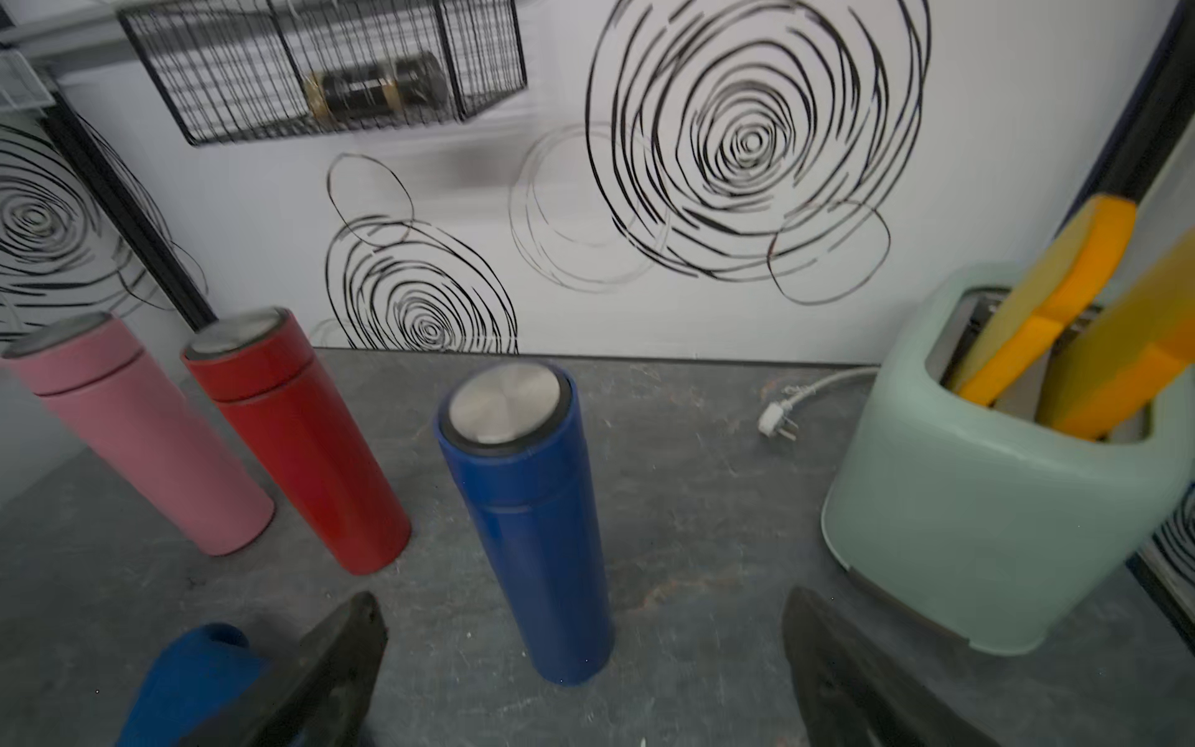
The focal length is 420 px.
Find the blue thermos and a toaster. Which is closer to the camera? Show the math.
Blue thermos: pixel (537, 517), depth: about 18.4 cm
Toaster: pixel (982, 517), depth: about 22.6 cm
Comparison: 18.4 < 22.6
Closer: blue thermos
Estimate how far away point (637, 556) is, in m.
0.358
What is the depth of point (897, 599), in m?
0.289
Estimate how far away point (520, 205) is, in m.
0.523
